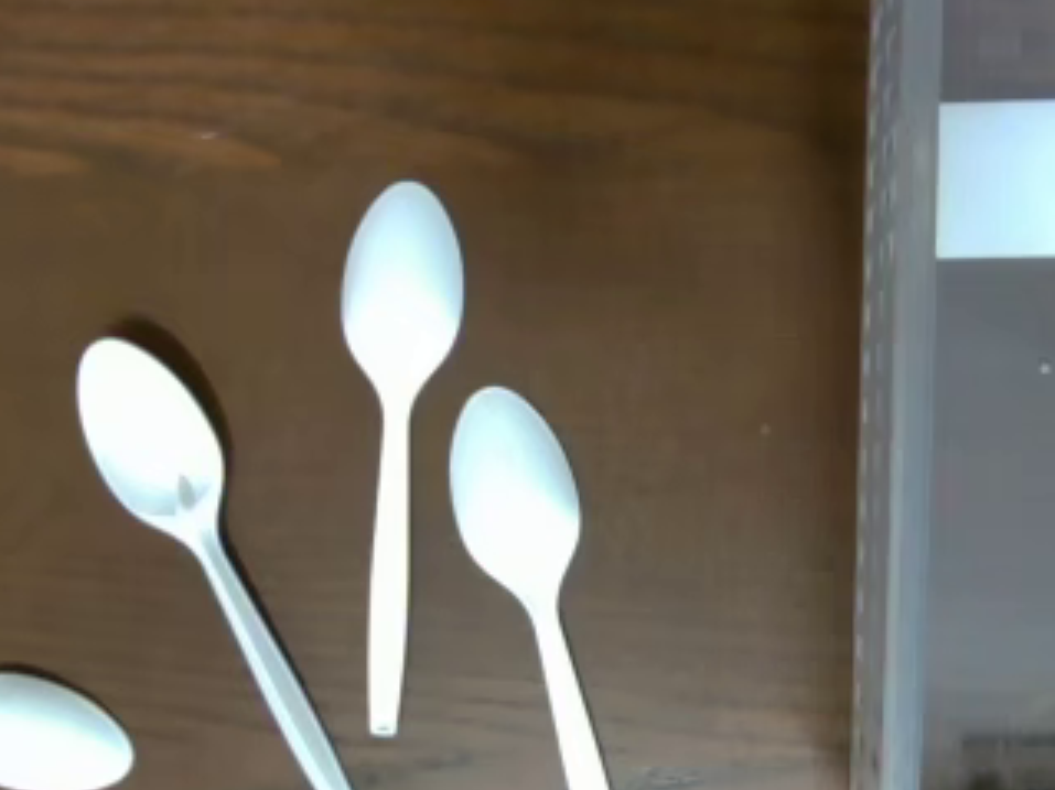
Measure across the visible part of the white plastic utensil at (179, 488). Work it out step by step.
Real span ≈ 13.6 cm
Opposite edges: (93, 344), (323, 727)
Apparent span = √((323 - 93)² + (727 - 344)²) = 447 px
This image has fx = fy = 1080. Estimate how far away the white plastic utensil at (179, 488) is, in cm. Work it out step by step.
Depth = focal length · real span / apparent span = 1080 · 13.6 / 447 = 32.9 cm
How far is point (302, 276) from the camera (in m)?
0.33
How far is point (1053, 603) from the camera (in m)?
0.31
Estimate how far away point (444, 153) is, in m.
0.33
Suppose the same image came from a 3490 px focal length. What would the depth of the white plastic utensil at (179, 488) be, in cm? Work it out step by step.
Depth = focal length · real span / apparent span = 3490 · 13.6 / 447 = 106.2 cm
